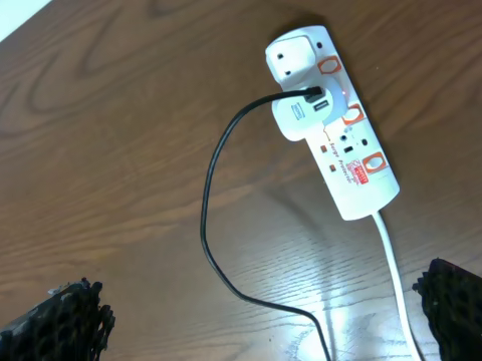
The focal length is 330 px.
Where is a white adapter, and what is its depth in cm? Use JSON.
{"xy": [327, 120], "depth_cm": 30.7}
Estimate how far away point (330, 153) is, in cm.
34.0
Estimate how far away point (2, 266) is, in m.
0.544
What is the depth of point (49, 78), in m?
0.460
